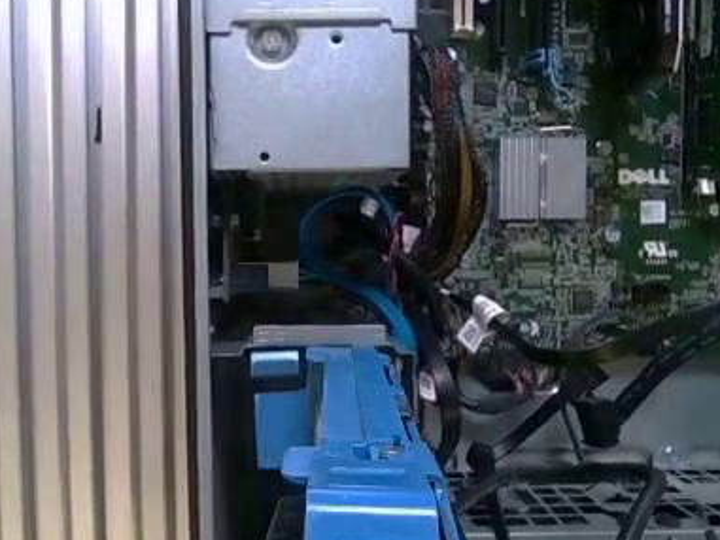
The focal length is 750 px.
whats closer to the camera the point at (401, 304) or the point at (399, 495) the point at (399, 495)
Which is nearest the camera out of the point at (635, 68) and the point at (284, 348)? the point at (284, 348)
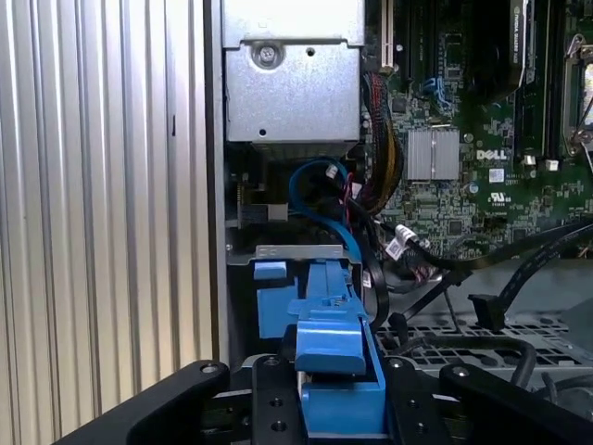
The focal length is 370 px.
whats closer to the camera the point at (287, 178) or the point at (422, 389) the point at (422, 389)
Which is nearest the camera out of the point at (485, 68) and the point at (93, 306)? the point at (485, 68)
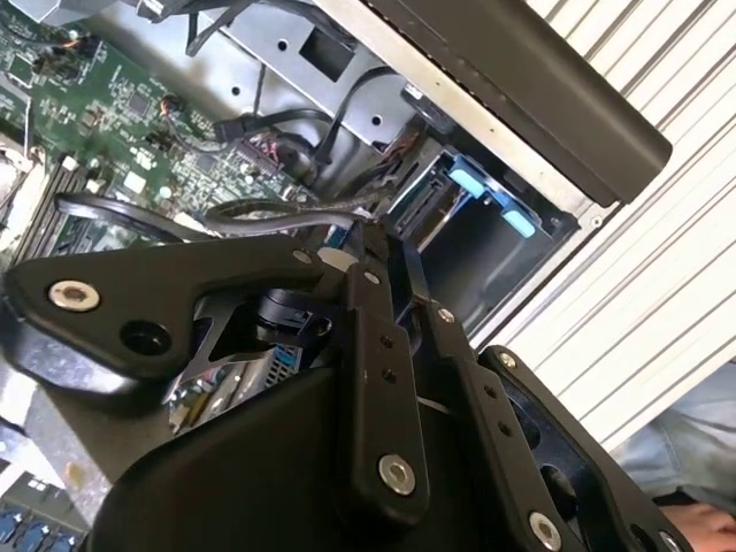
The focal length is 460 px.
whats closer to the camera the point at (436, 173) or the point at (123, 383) the point at (123, 383)
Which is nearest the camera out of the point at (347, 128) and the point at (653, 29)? the point at (347, 128)
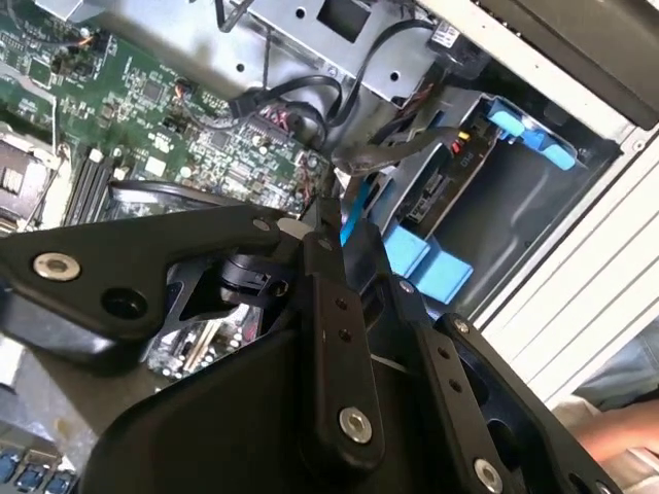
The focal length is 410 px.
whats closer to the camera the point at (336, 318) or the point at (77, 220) the point at (336, 318)
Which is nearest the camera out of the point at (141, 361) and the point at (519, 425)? the point at (141, 361)
